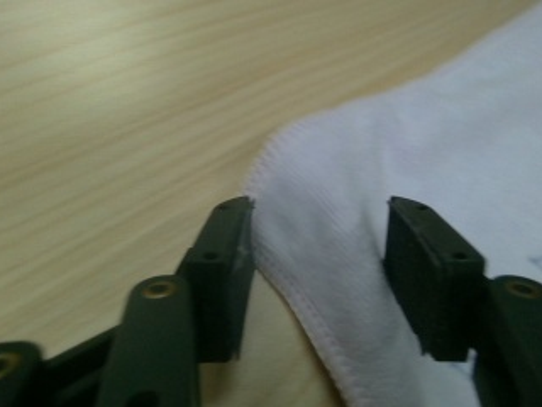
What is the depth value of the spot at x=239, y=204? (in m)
0.098 m

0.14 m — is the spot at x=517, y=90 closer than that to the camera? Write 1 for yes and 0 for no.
0

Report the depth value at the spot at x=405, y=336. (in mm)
94 mm

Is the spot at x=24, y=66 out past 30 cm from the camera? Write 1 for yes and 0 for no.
0

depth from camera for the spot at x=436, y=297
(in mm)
71 mm

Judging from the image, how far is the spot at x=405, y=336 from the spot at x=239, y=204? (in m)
0.055 m

